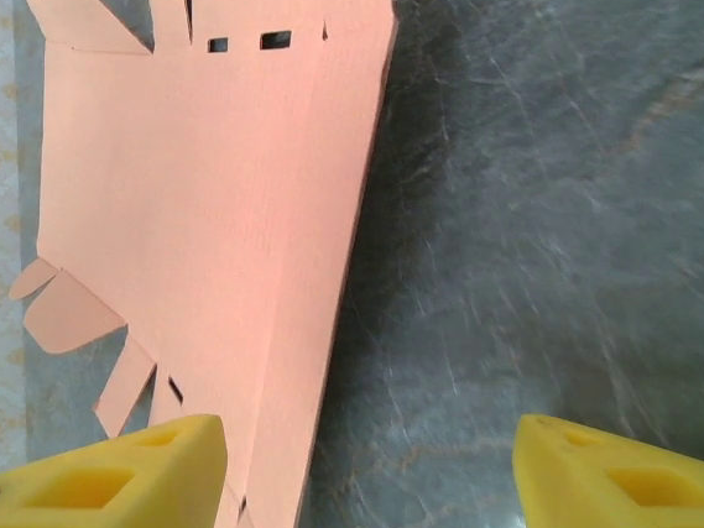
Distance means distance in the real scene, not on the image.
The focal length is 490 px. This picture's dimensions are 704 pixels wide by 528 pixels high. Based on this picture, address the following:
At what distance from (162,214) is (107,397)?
0.109 metres

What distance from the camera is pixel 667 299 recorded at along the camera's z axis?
8.3cm

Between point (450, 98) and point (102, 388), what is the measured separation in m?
0.284

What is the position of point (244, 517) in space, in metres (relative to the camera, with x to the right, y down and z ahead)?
(-0.035, 0.084, 0.161)

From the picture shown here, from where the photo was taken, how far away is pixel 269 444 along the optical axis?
14.6 cm

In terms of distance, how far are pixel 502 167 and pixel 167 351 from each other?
0.180 metres

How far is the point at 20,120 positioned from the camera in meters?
0.449

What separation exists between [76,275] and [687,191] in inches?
13.10

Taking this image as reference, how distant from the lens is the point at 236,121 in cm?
17.6

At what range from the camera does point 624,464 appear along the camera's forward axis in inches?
2.75

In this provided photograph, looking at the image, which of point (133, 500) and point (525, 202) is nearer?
point (133, 500)

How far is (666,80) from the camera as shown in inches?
3.21

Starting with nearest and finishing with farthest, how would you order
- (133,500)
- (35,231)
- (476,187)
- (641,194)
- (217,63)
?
(133,500) → (641,194) → (476,187) → (217,63) → (35,231)

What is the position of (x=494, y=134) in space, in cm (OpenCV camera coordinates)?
(3.2, -2.9, 10.6)

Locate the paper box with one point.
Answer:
(202, 209)

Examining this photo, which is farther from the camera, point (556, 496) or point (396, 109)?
point (396, 109)

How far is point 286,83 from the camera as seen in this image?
0.154m

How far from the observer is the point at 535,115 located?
0.324 feet
